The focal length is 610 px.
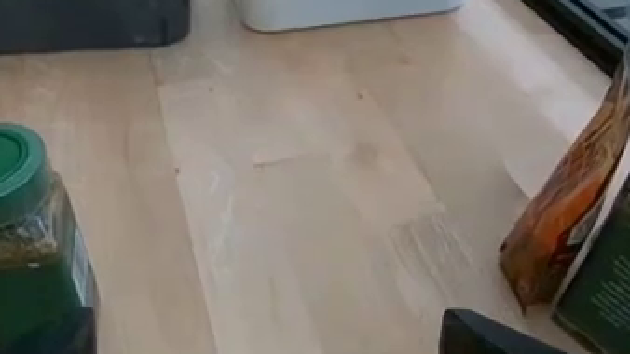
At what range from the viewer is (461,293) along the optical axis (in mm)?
308

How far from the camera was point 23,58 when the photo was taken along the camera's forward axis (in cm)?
44.6

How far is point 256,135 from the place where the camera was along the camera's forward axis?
38.9 centimetres

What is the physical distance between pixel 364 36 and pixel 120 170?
0.222 metres

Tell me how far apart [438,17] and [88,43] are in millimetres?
273

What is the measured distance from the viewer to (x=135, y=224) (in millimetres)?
327

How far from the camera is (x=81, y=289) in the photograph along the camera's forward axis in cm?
24.8

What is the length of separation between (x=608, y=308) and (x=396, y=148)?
0.510 feet

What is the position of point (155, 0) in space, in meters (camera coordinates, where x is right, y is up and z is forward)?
(-0.116, 0.127, 0.437)

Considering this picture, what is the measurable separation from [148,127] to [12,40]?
0.149 metres

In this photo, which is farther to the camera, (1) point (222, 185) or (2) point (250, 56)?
(2) point (250, 56)

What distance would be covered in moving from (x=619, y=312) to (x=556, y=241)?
0.121 feet

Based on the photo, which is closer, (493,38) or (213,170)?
(213,170)

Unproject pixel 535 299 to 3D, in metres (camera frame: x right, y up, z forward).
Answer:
(0.101, -0.058, 0.300)

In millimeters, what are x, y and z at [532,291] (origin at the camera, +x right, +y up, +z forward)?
(99, -54, 296)

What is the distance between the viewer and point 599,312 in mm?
274

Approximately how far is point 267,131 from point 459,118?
12.3 cm

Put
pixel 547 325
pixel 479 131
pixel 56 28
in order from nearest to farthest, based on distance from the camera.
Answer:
pixel 547 325, pixel 479 131, pixel 56 28

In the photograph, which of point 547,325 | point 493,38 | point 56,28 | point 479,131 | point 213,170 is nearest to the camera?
point 547,325

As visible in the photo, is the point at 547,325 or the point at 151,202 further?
the point at 151,202

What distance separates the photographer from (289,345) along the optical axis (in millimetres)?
278

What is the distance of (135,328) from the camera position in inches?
10.92

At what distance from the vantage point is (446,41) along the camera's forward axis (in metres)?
0.481
